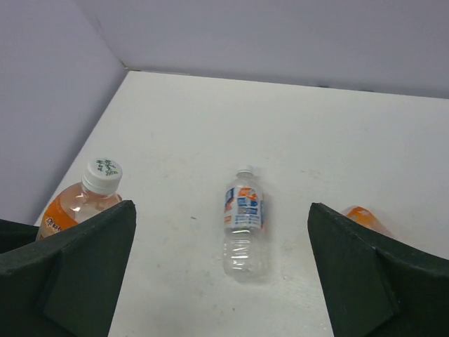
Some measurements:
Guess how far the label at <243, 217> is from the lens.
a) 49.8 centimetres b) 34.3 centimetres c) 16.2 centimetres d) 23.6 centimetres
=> a)
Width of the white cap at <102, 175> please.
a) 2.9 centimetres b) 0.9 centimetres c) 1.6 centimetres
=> a)
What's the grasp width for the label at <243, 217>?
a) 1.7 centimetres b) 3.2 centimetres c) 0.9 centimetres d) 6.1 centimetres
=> d)
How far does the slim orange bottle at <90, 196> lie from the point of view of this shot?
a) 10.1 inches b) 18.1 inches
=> a)
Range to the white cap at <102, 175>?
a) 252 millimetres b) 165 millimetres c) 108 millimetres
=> a)
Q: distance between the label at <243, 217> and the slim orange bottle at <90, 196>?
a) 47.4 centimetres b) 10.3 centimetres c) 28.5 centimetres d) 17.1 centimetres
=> c)
